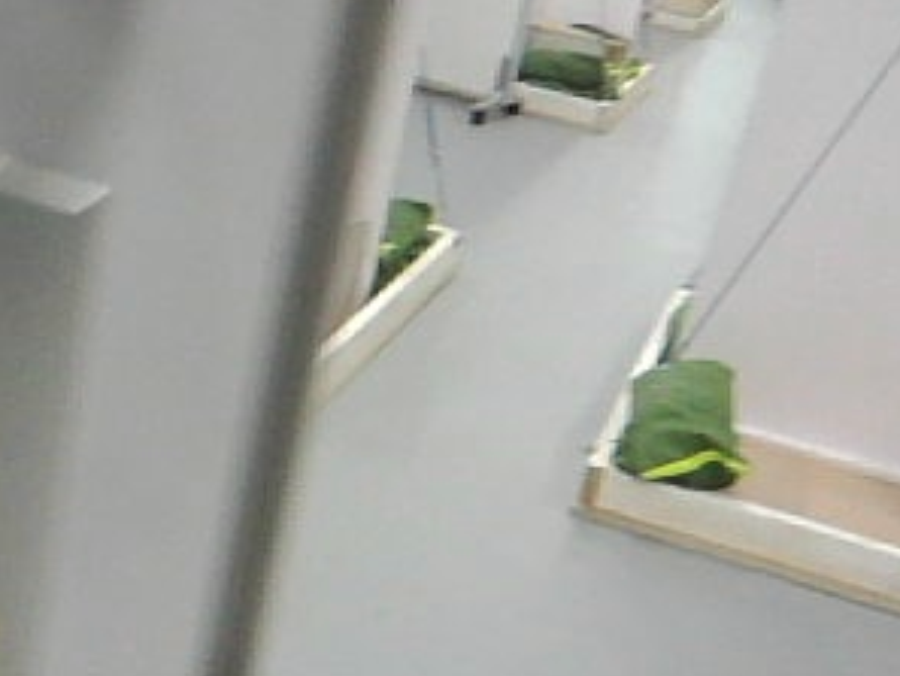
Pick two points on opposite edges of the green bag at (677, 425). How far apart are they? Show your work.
True size ≈ 16.6 cm
Edge pixels: (628, 425), (731, 425)
Size in pixels = 731 − 628 = 103 px
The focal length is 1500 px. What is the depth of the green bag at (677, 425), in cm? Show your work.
Depth = focal length × true size / size in pixels = 1500 × 16.6 / 103 = 241.7 cm
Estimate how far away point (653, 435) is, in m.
2.456
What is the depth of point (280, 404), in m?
0.229
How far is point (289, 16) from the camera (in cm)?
20.5
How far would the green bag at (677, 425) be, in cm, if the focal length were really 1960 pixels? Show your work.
Depth = focal length × true size / size in pixels = 1960 × 16.6 / 103 = 315.9 cm
